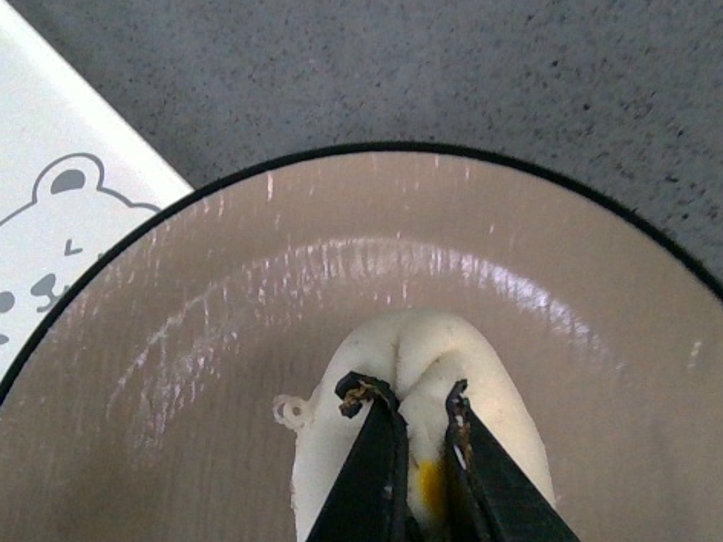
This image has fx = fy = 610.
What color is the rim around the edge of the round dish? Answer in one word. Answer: Black
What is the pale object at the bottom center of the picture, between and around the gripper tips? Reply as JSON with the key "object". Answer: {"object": "white bun"}
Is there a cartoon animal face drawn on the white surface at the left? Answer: Yes, a cartoon bear face is drawn there.
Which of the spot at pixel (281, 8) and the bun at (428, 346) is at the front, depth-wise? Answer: The bun at (428, 346)
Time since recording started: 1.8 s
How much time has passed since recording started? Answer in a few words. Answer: 1.8 seconds
